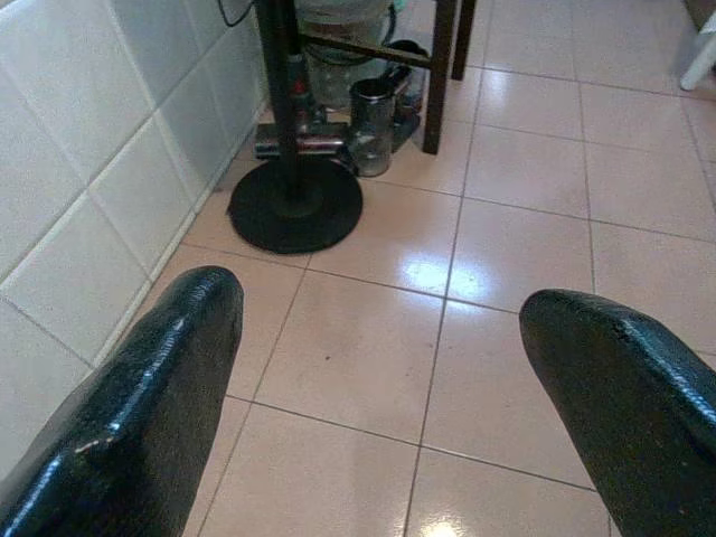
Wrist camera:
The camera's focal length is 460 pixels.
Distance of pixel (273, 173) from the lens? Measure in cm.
The depth is 105.2cm.
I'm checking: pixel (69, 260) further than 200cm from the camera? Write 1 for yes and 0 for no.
0
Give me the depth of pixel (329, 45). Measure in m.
I'd estimate 1.006m.
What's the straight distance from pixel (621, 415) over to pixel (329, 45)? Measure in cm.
~107.2cm
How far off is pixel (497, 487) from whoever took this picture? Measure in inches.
Maybe 27.1in.
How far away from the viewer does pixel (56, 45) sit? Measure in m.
Maybe 0.563m.
